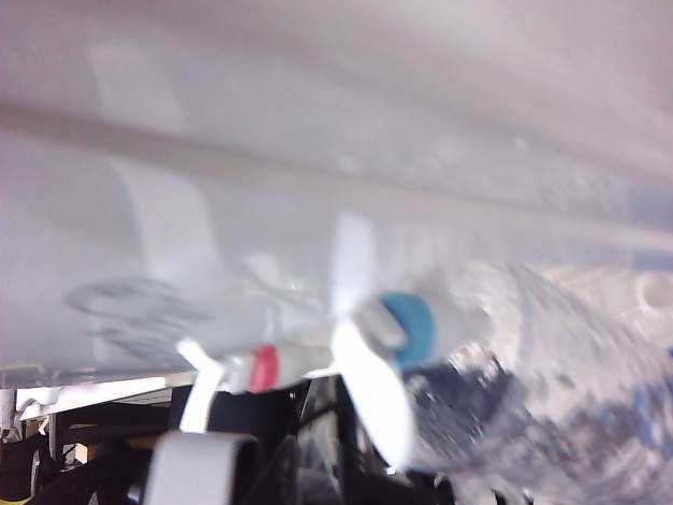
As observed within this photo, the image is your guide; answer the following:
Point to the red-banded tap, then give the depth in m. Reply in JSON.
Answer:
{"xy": [263, 366], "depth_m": 0.231}

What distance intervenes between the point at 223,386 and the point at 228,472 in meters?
0.106

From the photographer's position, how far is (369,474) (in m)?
0.190

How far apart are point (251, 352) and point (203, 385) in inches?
1.04

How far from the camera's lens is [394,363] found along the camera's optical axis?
0.147 meters

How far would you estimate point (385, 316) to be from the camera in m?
0.149

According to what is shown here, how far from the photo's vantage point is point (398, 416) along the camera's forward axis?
11.9cm

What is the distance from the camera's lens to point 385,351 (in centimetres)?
14.3

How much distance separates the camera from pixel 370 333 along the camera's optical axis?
0.141 metres

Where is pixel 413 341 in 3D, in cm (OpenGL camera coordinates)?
(2.4, -2.7, -14.9)

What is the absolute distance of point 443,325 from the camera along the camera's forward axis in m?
0.157

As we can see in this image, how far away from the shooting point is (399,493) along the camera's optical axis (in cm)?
18.6

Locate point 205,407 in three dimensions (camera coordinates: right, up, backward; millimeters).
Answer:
(-60, -72, -227)

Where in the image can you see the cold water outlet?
(410, 325)
